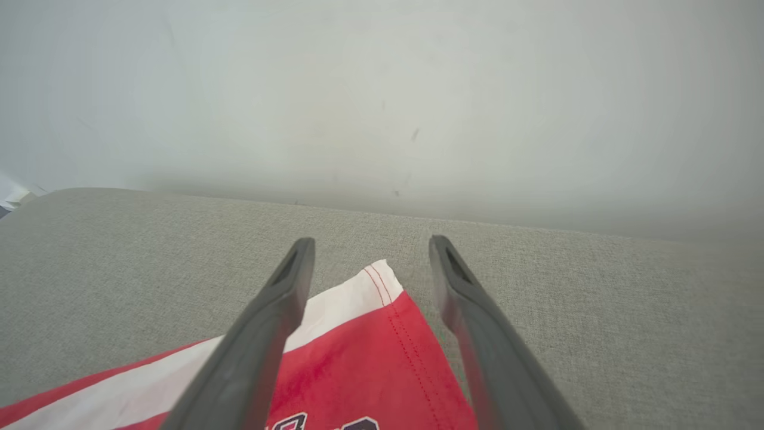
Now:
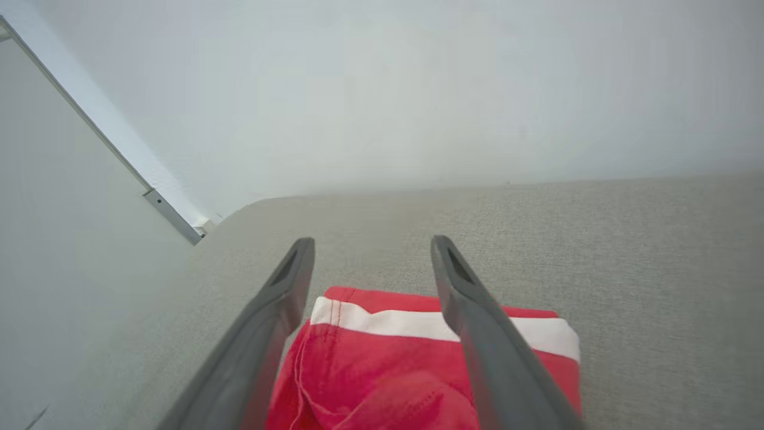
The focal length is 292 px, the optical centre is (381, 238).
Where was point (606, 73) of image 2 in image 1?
[542, 47]
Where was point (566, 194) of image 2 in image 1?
[468, 238]
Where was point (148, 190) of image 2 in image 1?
out of view
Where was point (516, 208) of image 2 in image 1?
[395, 256]
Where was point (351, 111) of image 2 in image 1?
[180, 48]
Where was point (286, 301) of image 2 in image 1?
on the gripper
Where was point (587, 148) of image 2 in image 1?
[503, 150]
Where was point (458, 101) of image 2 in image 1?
[337, 56]
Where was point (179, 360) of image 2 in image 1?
out of view
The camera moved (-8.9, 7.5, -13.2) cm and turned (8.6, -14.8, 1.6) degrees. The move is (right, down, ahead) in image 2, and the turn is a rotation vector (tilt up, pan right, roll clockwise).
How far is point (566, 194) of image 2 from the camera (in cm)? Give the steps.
Same point in image 1: (468, 238)
Lens distortion: small
Corrected for the turn = (468, 238) rotated by (-8.6, 14.8, -1.6) degrees = (562, 281)
Parallax in y = 281 − 194 = 87 px
Pixels from centre = 281 − 238 = 43 px
Depth = (focal length × move down − pixels from centre × move ahead) / parallax = (292 × 7.5 − 43 × (-13.2)) / 87 = (2190 − (-567.6)) / 87 = 2757.6 / 87 = 31.7 cm
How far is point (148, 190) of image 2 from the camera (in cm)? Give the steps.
Same point in image 1: out of view, so can't triangulate
Depth ≈ 107.4 cm
